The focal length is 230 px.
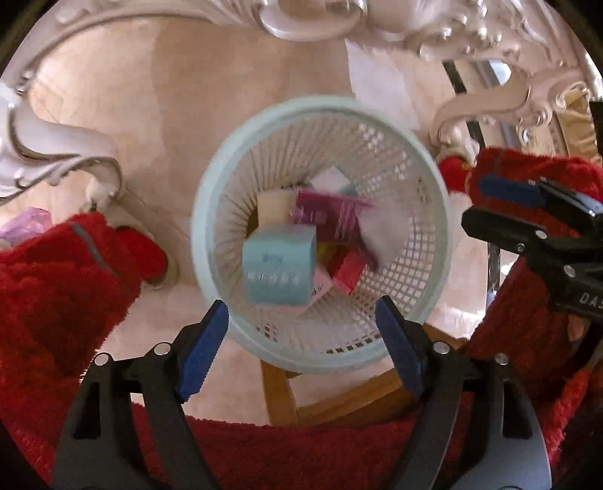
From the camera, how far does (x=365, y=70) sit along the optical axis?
1.409 ft

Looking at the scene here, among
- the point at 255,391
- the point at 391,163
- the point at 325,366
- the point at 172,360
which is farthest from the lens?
the point at 255,391

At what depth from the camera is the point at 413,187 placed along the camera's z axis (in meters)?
0.234

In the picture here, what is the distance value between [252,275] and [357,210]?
148 mm

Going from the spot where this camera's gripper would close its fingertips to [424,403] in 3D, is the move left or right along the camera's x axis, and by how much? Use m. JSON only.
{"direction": "right", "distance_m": 0.038}

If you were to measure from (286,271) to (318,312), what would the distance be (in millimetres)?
137

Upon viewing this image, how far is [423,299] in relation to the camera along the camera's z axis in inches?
8.55

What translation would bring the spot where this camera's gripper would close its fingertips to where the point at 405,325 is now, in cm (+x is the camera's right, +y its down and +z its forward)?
(4.4, -0.1, -4.3)

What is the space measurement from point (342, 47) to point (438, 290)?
570 mm

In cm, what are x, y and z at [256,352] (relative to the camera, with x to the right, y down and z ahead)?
(-3.6, 8.6, 16.9)

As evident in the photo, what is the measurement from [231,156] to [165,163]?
28.5 centimetres

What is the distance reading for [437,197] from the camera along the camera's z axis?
8.38 inches

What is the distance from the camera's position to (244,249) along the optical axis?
155 millimetres

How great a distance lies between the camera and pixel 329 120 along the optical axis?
7.75 inches

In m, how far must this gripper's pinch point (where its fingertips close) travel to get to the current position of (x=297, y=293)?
0.033

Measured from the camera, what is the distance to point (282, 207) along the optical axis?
272mm

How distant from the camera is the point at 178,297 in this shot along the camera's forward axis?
0.381 m

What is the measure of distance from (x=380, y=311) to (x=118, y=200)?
421 mm

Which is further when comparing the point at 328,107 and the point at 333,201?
the point at 333,201

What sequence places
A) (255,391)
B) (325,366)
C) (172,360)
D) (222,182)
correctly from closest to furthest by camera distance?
1. (172,360)
2. (222,182)
3. (325,366)
4. (255,391)

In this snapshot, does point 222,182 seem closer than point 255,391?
Yes

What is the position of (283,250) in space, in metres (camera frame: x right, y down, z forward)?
(-0.013, 0.004, 0.158)

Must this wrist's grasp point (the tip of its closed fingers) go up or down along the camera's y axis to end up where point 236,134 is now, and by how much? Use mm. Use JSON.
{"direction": "up", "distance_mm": 118}

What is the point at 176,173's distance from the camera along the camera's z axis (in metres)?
0.357

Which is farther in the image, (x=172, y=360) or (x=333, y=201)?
(x=333, y=201)

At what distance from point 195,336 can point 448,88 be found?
0.866 meters

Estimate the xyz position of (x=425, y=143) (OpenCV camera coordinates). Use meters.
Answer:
(0.307, -0.251, 0.479)
